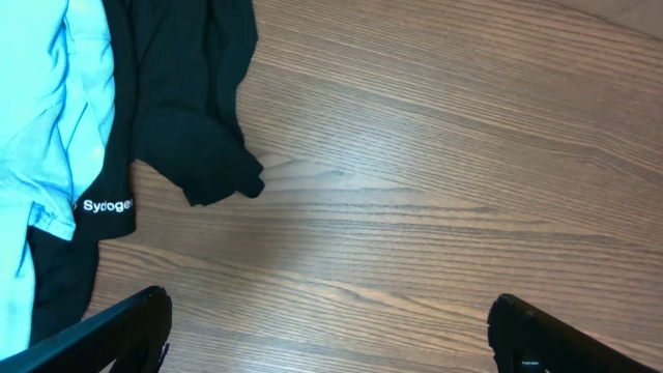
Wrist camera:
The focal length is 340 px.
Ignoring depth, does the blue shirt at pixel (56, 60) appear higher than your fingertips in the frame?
Yes.
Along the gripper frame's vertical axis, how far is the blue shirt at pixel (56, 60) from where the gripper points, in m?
0.043 metres up.
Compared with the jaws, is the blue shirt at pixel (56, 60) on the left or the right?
Left.
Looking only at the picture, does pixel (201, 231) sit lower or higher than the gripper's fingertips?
Higher.
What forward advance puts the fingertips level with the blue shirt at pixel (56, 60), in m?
0.244 metres.
